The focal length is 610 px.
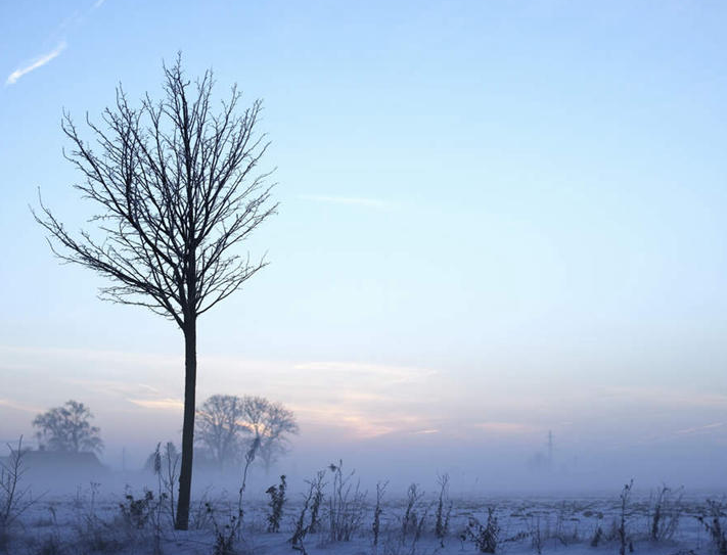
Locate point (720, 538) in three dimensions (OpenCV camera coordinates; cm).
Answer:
(325, 238, 555)

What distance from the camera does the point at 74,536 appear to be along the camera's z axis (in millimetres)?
8302

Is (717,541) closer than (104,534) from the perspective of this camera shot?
Yes

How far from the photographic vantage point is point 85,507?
18.8 metres

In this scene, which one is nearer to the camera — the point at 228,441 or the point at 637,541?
the point at 637,541

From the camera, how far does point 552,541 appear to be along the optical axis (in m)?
7.13

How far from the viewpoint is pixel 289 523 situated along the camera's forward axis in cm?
1052

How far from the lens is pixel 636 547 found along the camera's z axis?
247 inches

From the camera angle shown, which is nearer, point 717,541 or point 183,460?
point 717,541

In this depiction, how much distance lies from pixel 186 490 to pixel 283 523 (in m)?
2.55

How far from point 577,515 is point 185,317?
10.6 metres

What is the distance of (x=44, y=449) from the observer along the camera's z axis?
71646 millimetres

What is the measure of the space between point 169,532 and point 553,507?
15116 mm

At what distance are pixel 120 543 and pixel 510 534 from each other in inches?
200

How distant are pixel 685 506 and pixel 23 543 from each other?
1647 cm

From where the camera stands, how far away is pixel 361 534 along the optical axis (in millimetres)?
7881

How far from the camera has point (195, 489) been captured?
5874 centimetres

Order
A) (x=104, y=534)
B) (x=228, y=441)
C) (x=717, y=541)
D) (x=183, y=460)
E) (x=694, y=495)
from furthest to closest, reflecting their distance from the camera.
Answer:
(x=228, y=441), (x=694, y=495), (x=183, y=460), (x=104, y=534), (x=717, y=541)

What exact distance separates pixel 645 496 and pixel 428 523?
30400 millimetres

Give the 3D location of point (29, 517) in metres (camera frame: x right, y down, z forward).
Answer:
(-7.96, 5.73, 14.66)

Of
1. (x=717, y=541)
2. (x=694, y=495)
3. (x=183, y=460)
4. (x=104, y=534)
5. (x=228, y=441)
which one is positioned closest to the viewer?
(x=717, y=541)

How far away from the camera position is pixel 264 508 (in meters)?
19.3

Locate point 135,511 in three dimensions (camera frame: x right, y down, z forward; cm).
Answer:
(-310, 319, 835)
